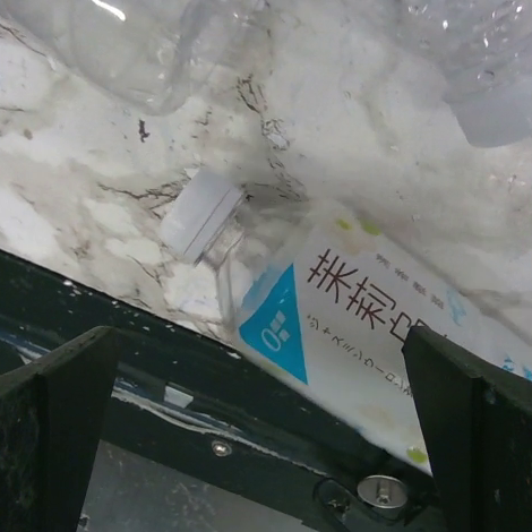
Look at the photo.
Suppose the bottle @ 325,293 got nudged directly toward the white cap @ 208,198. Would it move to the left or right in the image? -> left
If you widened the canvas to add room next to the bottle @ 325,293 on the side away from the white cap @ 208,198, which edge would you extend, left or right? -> right
